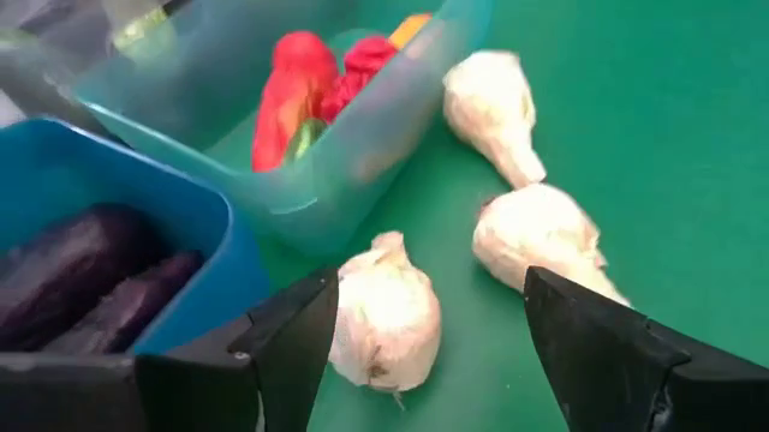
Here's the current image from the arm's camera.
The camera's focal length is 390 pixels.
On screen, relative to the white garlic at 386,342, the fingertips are higher.
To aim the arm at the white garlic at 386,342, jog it 1.1 cm left and 2.1 cm down.
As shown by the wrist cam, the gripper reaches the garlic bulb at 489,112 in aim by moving up.
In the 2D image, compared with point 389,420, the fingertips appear higher.
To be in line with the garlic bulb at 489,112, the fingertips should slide 3.6 cm right.
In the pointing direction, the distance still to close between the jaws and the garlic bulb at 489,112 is 8.9 cm.
